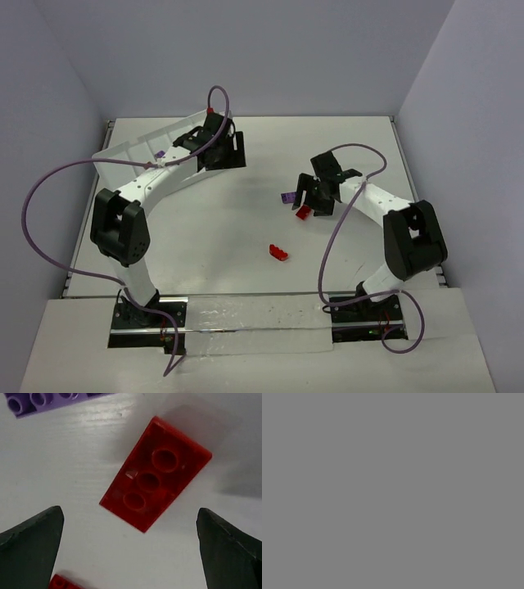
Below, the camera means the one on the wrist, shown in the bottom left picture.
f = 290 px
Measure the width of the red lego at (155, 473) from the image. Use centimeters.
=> 3.2 cm
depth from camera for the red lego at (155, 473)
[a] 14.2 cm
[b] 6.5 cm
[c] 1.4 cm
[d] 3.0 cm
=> [a] 14.2 cm
